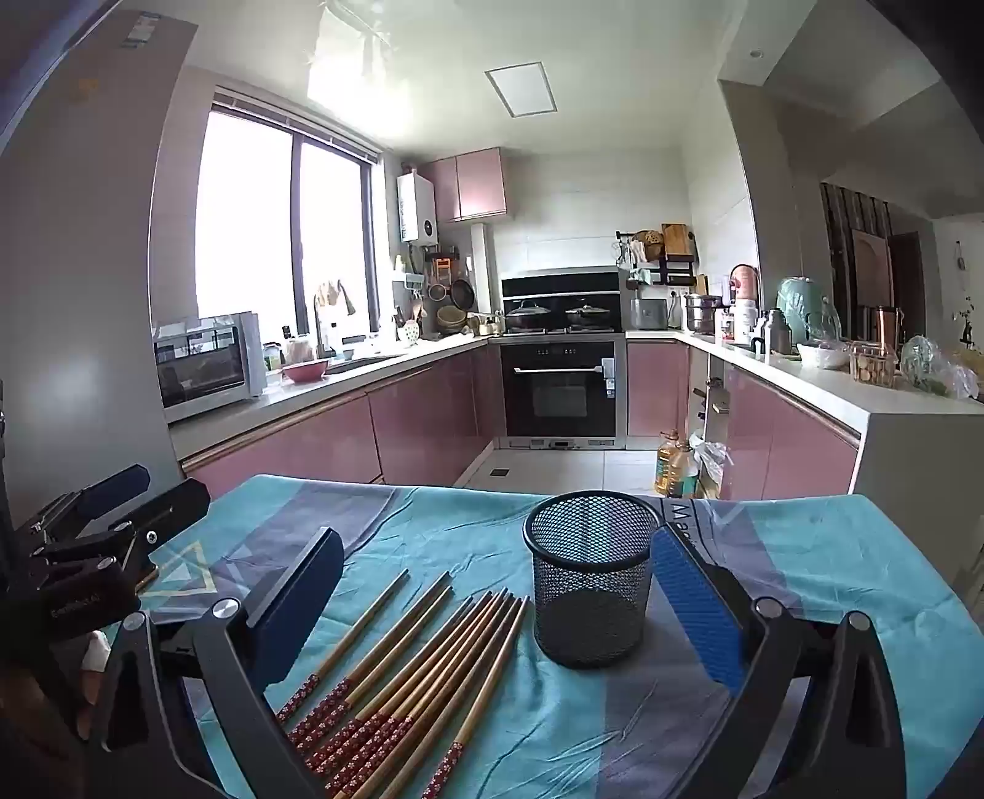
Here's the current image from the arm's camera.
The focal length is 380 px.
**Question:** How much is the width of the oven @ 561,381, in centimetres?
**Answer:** About 79.6 cm.

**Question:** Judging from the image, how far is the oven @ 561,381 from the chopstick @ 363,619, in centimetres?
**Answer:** About 226.1 cm.

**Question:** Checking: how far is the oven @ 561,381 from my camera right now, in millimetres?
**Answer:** About 2414 mm.

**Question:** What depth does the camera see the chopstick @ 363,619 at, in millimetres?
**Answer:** About 268 mm.

